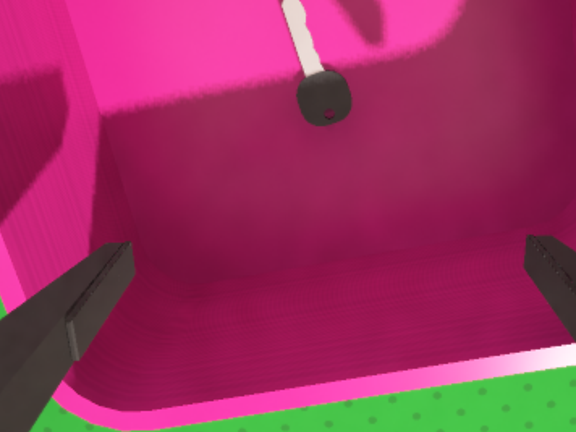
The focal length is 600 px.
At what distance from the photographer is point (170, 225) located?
0.24 m

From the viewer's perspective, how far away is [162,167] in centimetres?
23.6

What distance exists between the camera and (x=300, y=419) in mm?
275

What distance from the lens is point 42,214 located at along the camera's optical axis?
18.1 centimetres

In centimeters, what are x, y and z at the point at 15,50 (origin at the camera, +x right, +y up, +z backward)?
(-8.0, 4.9, -18.1)

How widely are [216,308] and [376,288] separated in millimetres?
60

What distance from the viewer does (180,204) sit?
240 mm

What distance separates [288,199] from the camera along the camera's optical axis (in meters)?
0.24

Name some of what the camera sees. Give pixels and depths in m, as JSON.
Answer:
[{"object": "bin", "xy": [376, 216], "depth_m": 0.235}, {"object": "key", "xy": [317, 80], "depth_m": 0.216}]

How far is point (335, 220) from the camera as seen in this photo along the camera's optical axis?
23.7 cm

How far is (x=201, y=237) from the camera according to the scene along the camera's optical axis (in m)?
0.24

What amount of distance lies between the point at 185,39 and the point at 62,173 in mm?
65

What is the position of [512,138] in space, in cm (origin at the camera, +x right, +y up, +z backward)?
(8.4, 2.9, -22.0)

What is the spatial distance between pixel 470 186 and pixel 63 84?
15.0 centimetres
